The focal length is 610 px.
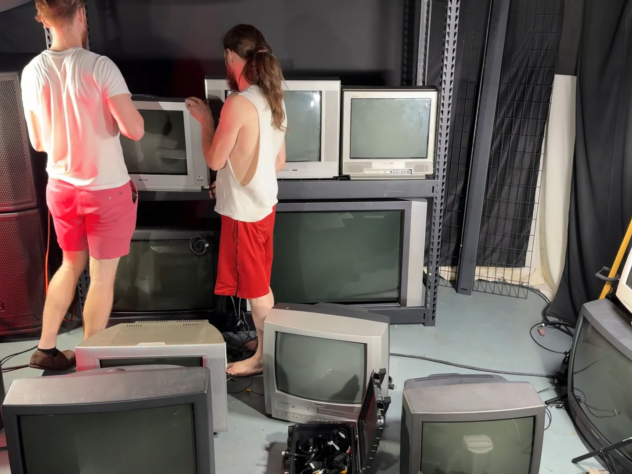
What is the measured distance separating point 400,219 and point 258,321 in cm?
92

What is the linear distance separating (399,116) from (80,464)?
6.76 ft

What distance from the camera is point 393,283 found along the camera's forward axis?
3.30m

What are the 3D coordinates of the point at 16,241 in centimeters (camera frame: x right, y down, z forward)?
(-148, 2, 304)

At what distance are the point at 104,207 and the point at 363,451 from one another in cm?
146

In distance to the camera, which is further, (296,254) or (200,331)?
(296,254)

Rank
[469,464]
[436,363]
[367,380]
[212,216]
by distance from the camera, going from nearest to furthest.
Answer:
[469,464]
[367,380]
[436,363]
[212,216]

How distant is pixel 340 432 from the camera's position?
225cm

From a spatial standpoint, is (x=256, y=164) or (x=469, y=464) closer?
(x=469, y=464)

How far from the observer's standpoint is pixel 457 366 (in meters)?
2.99

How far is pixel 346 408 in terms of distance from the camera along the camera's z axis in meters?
2.42

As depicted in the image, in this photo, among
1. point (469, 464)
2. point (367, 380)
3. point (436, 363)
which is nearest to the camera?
point (469, 464)

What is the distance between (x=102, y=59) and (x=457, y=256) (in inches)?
96.6

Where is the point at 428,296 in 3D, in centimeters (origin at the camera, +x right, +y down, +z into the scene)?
(62, 33, 334)

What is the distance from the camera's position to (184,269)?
3.11m

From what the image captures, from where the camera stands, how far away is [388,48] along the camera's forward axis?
3.61 metres

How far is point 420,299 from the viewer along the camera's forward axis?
334 centimetres

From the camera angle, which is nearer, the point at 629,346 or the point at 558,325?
the point at 629,346

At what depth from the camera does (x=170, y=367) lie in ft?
6.57

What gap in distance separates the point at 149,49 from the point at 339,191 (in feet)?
4.75

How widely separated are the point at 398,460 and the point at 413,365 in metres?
0.67

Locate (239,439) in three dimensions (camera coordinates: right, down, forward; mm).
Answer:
(-310, 827, 2493)

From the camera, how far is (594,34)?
3.17 meters
